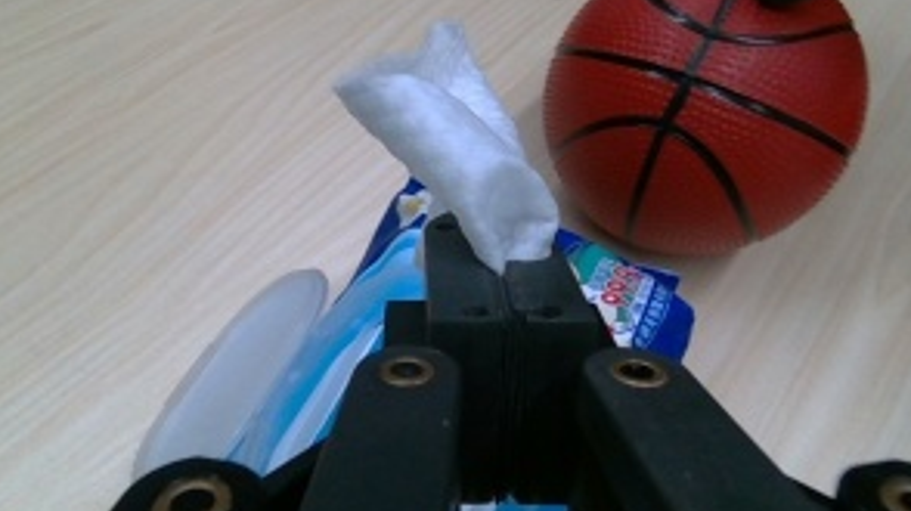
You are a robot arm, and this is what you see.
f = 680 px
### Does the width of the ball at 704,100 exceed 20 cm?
no

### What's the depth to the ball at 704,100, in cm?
23.5 cm

